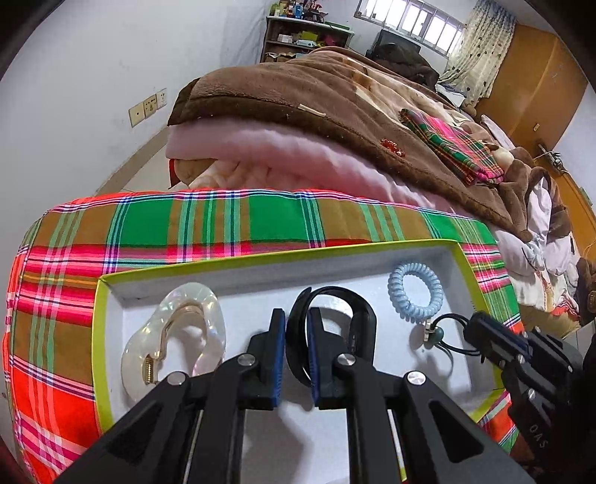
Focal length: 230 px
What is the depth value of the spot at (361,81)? around 50 cm
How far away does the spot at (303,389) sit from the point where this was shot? around 12 cm
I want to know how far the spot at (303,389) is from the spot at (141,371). around 9 cm
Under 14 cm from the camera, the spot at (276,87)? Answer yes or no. no
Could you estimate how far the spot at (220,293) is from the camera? around 14 cm
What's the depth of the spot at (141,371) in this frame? around 8 cm
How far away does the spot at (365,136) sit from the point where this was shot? around 31 cm
